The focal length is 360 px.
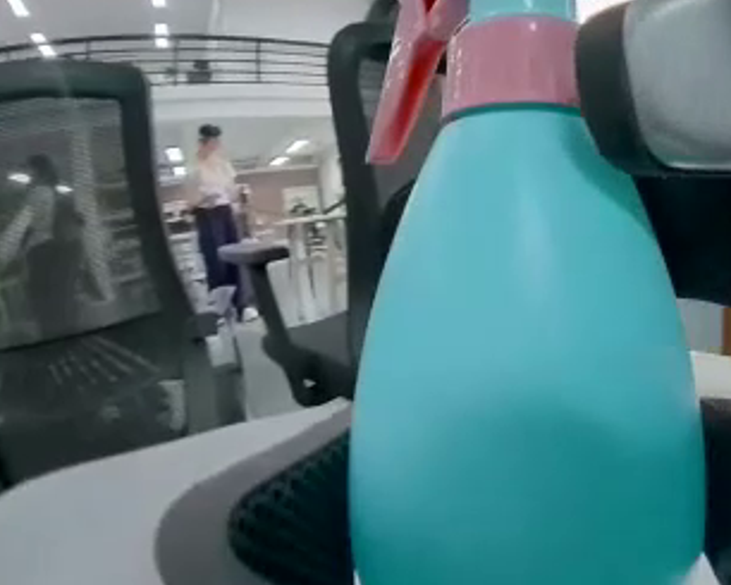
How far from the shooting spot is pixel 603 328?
0.06 meters

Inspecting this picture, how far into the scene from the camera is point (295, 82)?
5290 millimetres

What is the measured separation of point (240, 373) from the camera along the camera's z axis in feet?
3.12

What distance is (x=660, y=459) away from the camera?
54mm

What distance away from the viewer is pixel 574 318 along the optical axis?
0.200ft

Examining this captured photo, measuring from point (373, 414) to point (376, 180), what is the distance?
1.697 feet

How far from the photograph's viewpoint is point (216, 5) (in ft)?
14.71

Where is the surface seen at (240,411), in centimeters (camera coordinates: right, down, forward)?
(-24.8, 22.8, 74.2)

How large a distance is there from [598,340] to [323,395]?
76.5cm

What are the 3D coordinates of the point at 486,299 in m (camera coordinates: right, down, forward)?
(0.023, 0.002, 0.069)

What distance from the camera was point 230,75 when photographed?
499.2 centimetres

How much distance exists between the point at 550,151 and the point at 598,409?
5.6 centimetres

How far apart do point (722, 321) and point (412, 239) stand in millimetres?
1241

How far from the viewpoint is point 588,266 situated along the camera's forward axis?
0.06 meters

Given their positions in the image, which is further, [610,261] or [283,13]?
[283,13]

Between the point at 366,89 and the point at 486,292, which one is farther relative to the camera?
the point at 366,89

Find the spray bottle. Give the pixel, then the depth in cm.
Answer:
(526,433), 6.2 cm

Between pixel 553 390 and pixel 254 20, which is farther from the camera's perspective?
pixel 254 20
